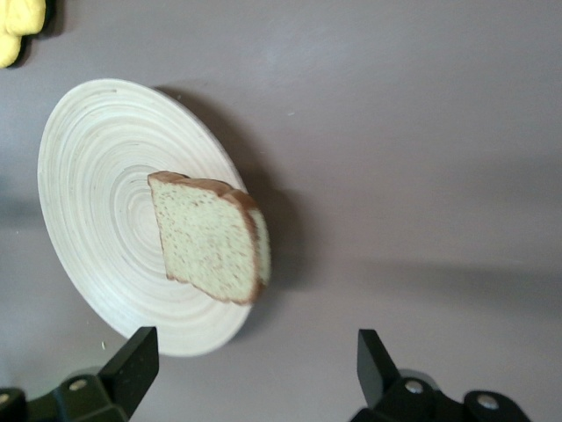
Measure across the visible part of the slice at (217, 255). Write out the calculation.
Real span ≈ 11.2 cm
Edge pixels: (202, 179), (226, 301)
Span in pixels = sqrt((226 - 202)^2 + (301 - 179)^2) = 124 px
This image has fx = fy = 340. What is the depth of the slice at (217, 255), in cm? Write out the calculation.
Depth = focal length * real span / span in pixels = 340 * 11.2 / 124 = 30.7 cm
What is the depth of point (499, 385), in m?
0.274
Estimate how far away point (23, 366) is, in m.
0.664
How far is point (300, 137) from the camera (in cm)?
29.1
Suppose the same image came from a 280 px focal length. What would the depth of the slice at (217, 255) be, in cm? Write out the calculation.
Depth = focal length * real span / span in pixels = 280 * 11.2 / 124 = 25.3 cm
